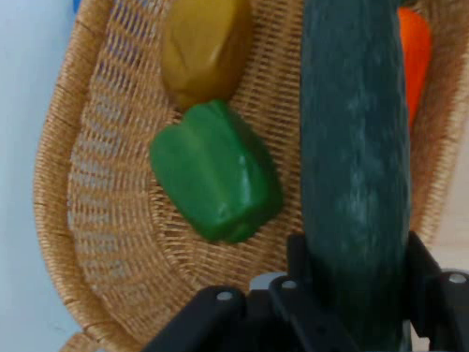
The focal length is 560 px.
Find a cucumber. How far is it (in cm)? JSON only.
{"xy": [352, 103], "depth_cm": 16.1}
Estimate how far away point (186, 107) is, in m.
0.38
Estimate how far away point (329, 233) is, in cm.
16.4
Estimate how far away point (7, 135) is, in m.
0.50
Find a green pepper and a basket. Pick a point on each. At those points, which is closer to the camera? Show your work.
Green pepper: pixel (213, 168), depth: about 33.2 cm
Basket: pixel (125, 262), depth: about 40.1 cm
Depths: 33.2 < 40.1
Answer: green pepper
